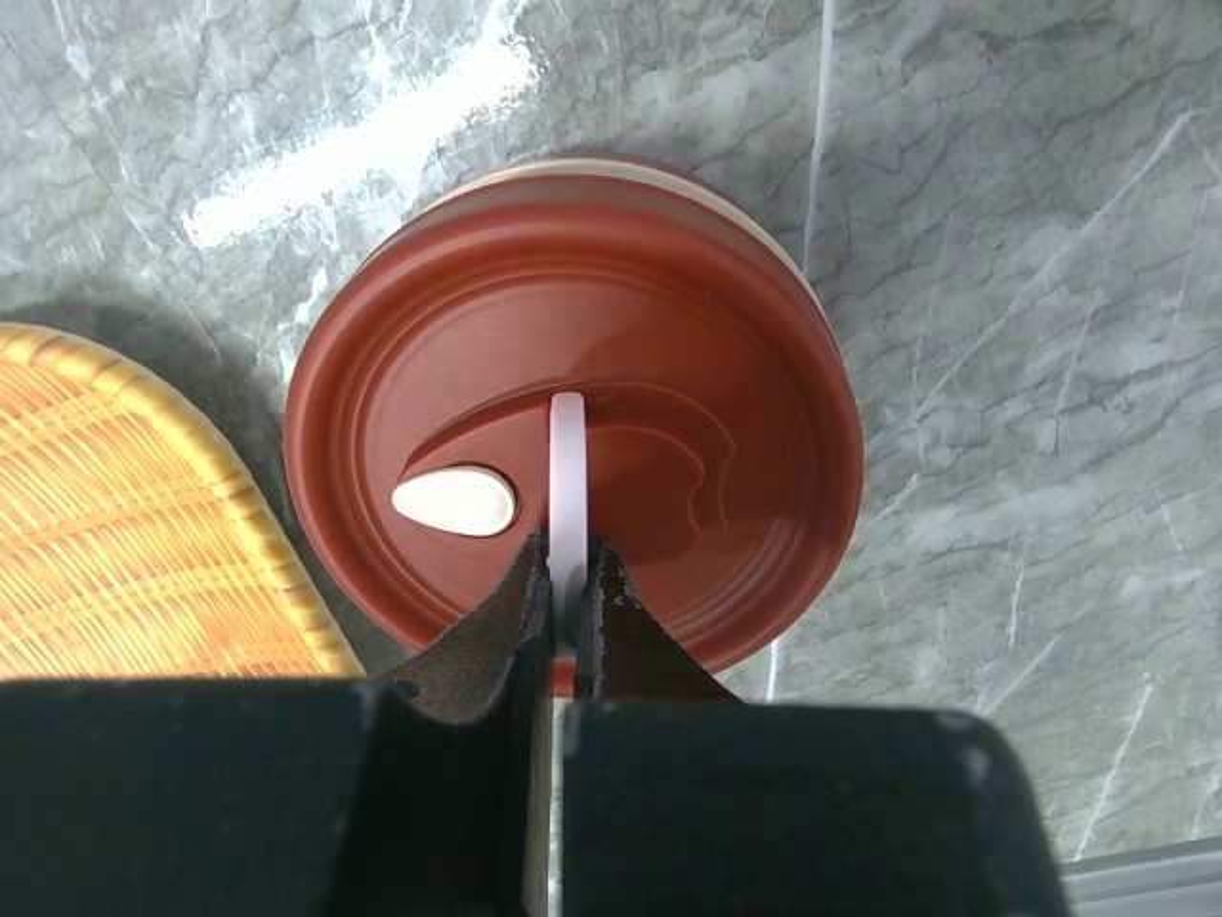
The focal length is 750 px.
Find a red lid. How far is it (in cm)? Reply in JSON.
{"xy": [608, 281], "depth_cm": 12.7}
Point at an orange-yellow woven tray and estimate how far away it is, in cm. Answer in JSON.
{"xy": [149, 562], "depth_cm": 24.6}
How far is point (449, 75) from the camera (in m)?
0.179
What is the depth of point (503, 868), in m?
0.068
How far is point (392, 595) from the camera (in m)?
0.161
